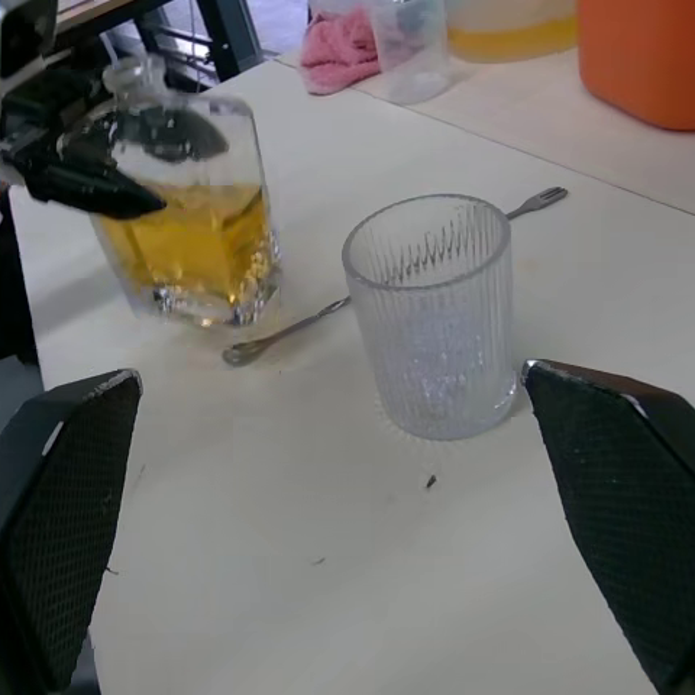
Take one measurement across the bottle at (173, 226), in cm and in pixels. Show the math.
True size ≈ 14.7 cm
Edges: (143, 59), (190, 320)
Size in pixels = sqrt((190 - 143)^2 + (320 - 59)^2) = 265 px
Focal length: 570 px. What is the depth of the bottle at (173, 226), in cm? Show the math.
Distance from the camera = focal length * true size / size in pixels = 570 * 14.7 / 265 = 31.6 cm
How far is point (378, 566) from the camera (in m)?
0.234
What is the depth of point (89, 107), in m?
0.300
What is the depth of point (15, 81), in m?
0.280
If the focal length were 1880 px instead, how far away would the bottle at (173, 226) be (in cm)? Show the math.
Distance from the camera = focal length * true size / size in pixels = 1880 * 14.7 / 265 = 104.3 cm
